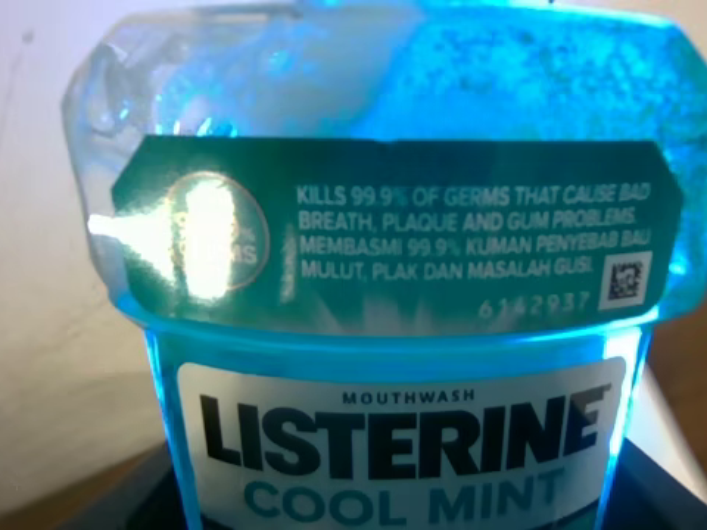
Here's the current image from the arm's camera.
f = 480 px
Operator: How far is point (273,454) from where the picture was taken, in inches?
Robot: 2.2
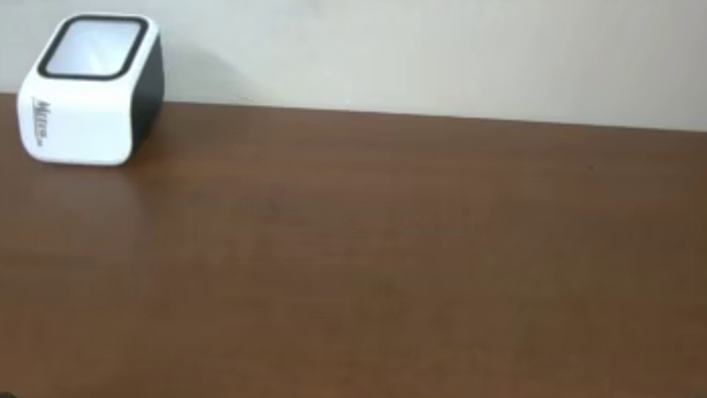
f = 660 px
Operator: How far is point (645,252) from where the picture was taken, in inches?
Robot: 17.2
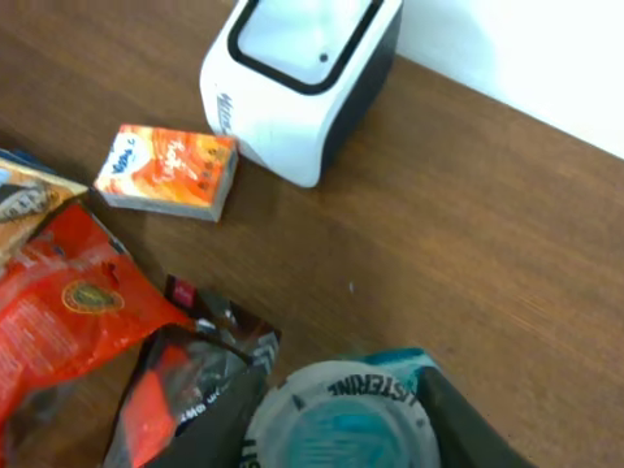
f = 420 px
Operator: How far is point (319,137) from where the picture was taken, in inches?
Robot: 9.4
